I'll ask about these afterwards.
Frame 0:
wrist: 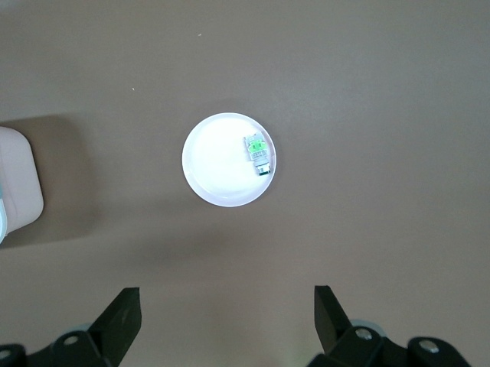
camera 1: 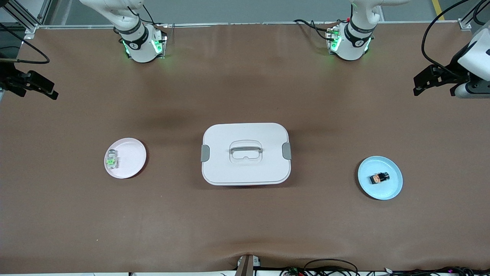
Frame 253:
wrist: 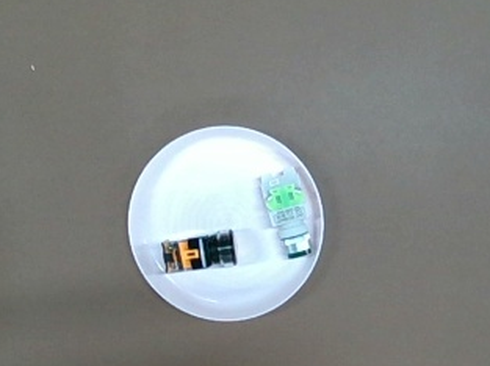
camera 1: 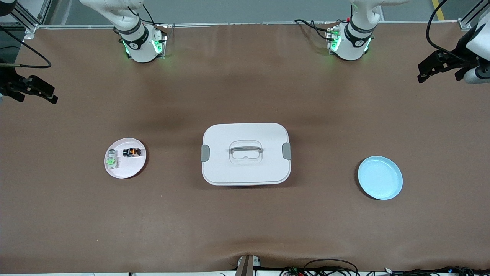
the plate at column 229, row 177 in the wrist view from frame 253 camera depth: 22.8 inches
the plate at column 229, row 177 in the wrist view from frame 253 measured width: 7.4 inches
